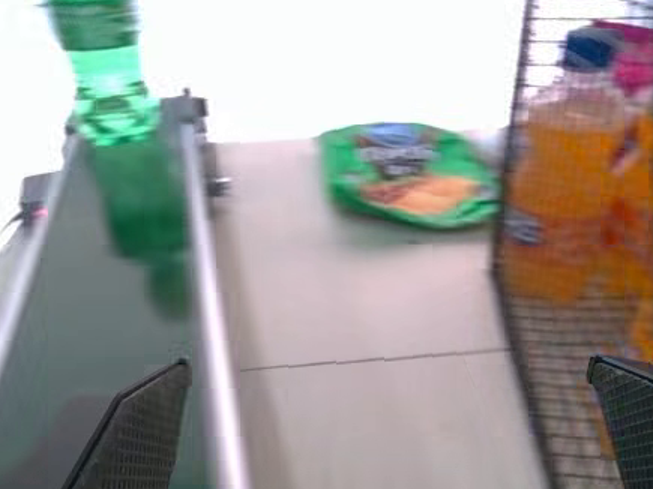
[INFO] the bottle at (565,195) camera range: 34.2 cm
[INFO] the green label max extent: 5.8 cm
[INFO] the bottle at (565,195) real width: 5.2 cm
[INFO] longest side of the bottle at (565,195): 15.8 cm
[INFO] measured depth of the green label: 43.6 cm
